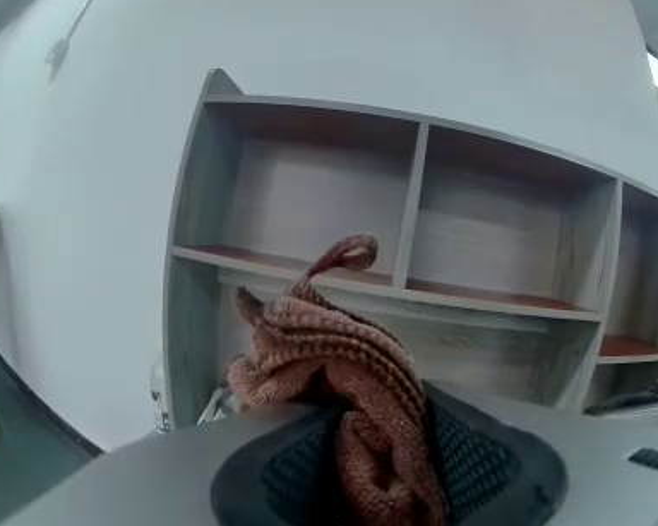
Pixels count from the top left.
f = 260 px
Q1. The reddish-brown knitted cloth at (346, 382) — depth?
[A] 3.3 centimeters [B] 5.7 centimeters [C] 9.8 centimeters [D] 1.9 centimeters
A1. [C] 9.8 centimeters

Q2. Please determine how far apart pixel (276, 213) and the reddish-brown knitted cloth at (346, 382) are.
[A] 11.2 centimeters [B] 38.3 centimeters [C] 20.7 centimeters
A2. [B] 38.3 centimeters

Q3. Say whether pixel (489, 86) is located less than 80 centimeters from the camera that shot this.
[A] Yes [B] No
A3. [A] Yes

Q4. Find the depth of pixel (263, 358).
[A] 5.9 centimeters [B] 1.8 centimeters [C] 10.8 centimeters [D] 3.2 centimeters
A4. [C] 10.8 centimeters

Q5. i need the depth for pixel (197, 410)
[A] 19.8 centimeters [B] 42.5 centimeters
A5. [B] 42.5 centimeters

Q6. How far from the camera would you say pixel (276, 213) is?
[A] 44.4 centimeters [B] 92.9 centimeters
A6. [A] 44.4 centimeters

